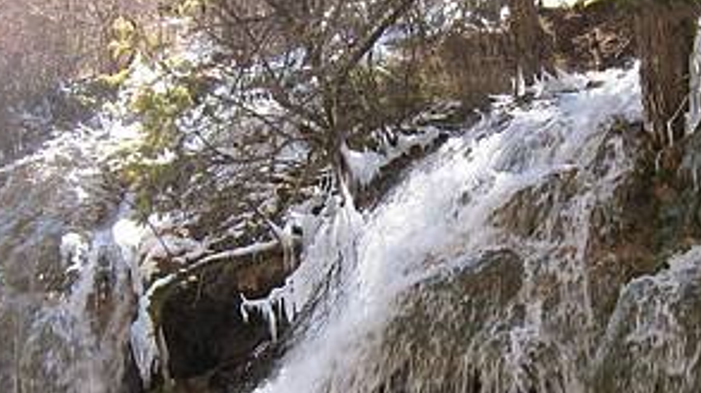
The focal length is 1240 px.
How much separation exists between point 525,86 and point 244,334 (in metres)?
3.56

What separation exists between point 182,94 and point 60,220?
5.98 meters

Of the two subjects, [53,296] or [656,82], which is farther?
[53,296]

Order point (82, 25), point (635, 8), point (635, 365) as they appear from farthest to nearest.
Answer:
point (82, 25) → point (635, 8) → point (635, 365)

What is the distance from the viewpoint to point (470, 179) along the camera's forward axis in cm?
960

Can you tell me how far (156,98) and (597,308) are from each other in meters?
3.11

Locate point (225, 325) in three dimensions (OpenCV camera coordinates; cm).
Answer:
(-108, 113, 1099)

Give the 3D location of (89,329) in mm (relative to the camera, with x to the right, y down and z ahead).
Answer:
(-2471, 1278, 12158)

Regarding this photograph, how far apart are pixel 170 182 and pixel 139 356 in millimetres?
1860

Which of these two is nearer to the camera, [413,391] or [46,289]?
[413,391]

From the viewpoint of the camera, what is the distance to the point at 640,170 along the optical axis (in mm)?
8444

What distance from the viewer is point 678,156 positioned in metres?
8.27

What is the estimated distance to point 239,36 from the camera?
1060 cm

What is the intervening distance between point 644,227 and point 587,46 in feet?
17.2

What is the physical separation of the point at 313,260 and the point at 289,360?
99cm

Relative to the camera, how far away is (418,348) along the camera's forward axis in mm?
7995

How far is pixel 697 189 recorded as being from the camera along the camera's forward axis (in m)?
7.90

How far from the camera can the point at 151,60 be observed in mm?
8301

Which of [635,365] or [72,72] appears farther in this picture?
[72,72]

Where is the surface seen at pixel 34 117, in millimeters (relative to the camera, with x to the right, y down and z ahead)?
(-4496, -1121, 18458)

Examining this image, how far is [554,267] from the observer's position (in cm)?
800

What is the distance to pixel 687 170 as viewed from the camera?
26.4ft

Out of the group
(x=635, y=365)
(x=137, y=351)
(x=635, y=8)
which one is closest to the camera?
(x=635, y=365)
